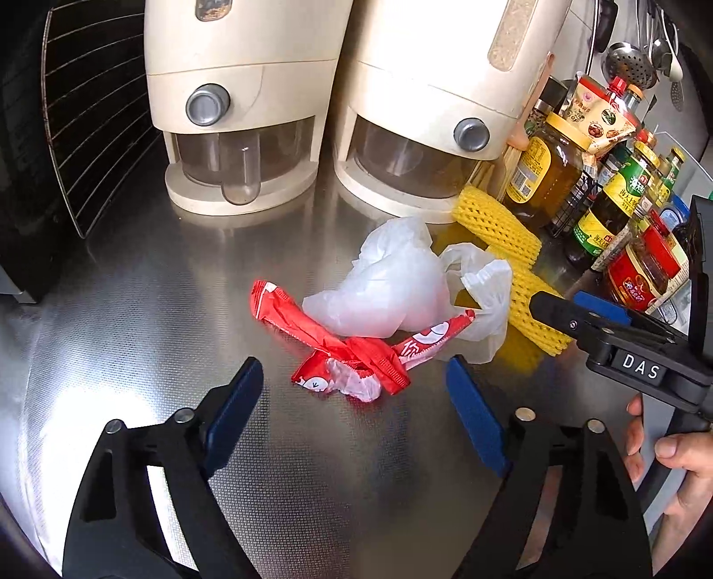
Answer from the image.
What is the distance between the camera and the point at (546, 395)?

about 15.0 centimetres

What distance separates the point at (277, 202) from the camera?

about 20.7 centimetres

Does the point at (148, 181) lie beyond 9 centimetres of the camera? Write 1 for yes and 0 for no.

1

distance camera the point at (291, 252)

about 18.4 centimetres

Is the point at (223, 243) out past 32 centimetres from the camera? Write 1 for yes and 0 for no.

0

